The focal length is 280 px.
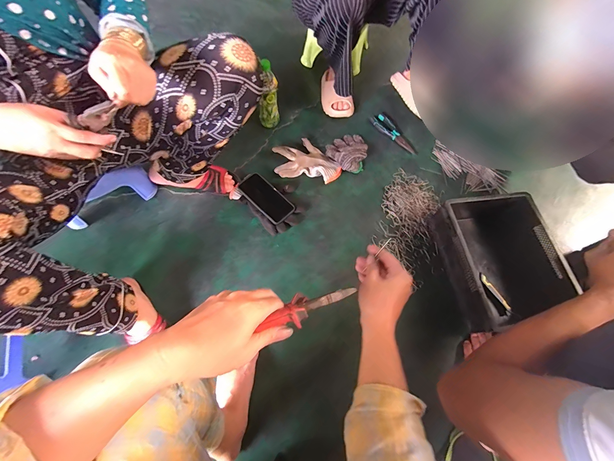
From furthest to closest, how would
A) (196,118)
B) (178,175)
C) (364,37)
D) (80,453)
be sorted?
(364,37), (178,175), (196,118), (80,453)

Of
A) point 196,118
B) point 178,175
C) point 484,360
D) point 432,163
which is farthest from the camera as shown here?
point 432,163

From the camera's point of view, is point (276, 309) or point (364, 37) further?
point (364, 37)

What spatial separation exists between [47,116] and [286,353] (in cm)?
63.4

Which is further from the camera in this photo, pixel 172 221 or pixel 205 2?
pixel 205 2

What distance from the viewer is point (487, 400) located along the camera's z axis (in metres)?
0.340

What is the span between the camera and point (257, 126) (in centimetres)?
97.2

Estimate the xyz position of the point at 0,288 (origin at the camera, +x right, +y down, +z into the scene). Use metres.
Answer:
(-0.394, 0.075, 0.362)

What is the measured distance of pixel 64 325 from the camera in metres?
0.466

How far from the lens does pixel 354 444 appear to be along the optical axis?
0.974ft

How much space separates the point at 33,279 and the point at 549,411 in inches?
25.53

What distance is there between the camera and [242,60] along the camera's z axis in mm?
534

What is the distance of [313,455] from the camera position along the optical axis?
22.55 inches

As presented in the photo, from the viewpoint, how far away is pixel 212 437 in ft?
1.549

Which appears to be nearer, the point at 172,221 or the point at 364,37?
the point at 172,221

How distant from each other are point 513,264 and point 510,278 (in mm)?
40

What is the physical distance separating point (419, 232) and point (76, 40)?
88.8 cm

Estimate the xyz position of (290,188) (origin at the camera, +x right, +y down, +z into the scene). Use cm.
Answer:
(-5.1, -13.0, 86.9)

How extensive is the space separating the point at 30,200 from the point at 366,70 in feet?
3.744

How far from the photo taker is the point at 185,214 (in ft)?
2.650

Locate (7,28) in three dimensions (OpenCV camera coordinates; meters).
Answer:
(-0.441, -0.297, 0.414)

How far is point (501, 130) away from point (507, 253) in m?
0.445

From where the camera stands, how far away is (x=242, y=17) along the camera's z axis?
131.7 cm
